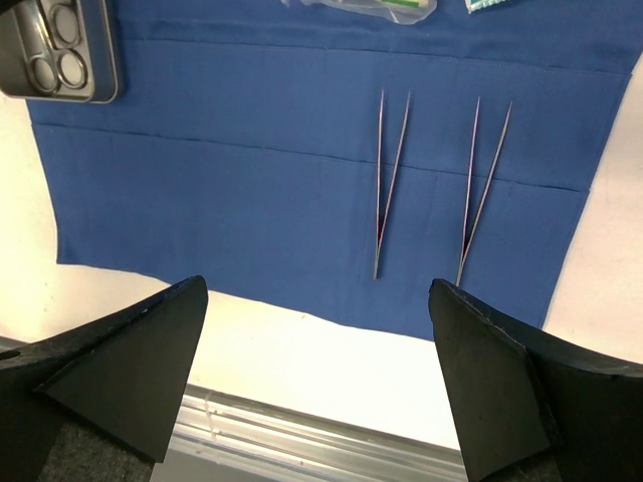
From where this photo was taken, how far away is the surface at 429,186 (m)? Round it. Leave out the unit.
0.26
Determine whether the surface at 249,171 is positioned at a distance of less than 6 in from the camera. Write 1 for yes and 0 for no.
0
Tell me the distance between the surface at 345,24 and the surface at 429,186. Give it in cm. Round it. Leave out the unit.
11
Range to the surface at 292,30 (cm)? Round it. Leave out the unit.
24
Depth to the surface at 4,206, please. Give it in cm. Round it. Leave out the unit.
38
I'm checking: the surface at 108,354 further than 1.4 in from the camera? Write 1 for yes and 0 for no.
1
